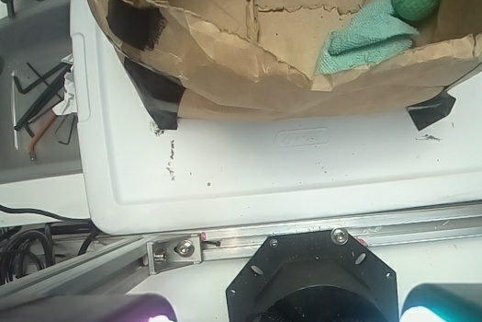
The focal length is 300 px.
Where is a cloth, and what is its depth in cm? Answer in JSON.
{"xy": [376, 36], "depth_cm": 26.0}
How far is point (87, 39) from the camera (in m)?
0.283
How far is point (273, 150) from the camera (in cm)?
28.3
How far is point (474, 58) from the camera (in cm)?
14.4
